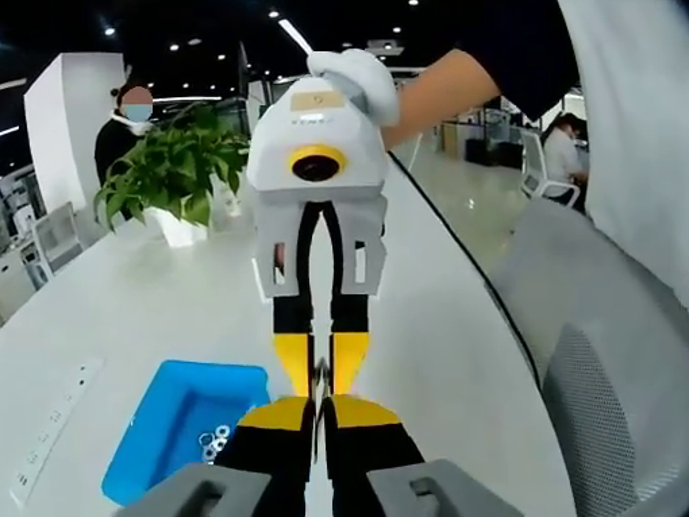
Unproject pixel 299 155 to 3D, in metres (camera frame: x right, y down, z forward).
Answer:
(-0.020, -0.047, 0.122)

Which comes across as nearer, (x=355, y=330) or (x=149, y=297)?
(x=355, y=330)

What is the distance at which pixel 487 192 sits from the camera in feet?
11.494

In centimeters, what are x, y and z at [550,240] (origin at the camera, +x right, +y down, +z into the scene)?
(27.7, -2.6, 30.9)

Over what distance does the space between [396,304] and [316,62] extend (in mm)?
321

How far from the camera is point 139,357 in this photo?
309 mm

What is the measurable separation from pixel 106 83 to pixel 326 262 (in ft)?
11.660

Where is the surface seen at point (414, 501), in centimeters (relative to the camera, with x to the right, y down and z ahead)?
(1.6, 5.1, 4.2)

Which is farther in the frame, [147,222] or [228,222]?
[147,222]

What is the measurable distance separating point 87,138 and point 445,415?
11.146ft

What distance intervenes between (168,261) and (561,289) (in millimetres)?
750

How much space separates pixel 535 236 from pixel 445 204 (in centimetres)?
302.0

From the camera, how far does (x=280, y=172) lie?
5.35 inches

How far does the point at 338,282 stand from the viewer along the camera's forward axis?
0.549 ft

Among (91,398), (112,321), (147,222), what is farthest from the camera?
(147,222)

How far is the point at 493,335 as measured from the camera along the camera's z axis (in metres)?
0.313

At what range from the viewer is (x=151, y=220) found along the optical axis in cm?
90.6

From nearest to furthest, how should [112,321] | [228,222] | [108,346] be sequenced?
[108,346]
[112,321]
[228,222]

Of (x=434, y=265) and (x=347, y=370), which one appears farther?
(x=434, y=265)

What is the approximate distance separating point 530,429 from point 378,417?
23.1 centimetres

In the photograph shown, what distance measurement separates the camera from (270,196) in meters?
0.163

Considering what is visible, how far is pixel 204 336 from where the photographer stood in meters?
0.350

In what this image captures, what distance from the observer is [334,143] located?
0.397 ft
